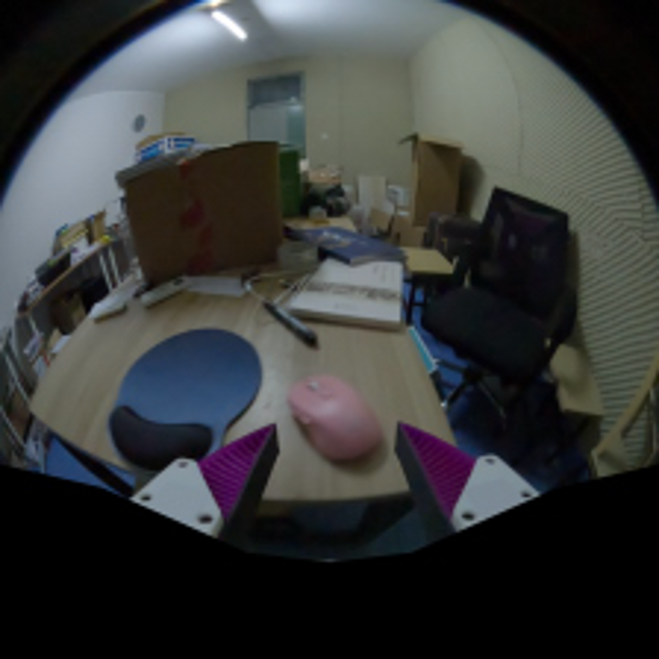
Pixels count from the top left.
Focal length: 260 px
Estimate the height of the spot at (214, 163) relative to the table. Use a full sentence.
The spot at (214, 163) is 27.2 cm above the table.
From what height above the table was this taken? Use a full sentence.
The lens's height over the table is 23.1 cm.
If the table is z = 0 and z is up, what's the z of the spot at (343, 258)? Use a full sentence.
Relative to the table, the height of the spot at (343, 258) is 2.0 cm.
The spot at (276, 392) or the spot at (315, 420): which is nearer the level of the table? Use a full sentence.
The one that's lower is the spot at (276, 392).
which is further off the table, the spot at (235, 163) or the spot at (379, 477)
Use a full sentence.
The one that's higher is the spot at (235, 163).
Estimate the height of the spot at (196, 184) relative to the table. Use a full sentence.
The spot at (196, 184) is 23.2 cm above the table.
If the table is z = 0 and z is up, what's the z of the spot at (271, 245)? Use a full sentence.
The spot at (271, 245) is 4.1 cm above the table.
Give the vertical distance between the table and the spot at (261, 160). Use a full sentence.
Measured up from the table, the spot at (261, 160) is at 25.6 cm.
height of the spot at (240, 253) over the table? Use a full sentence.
The spot at (240, 253) is 3.4 cm above the table.
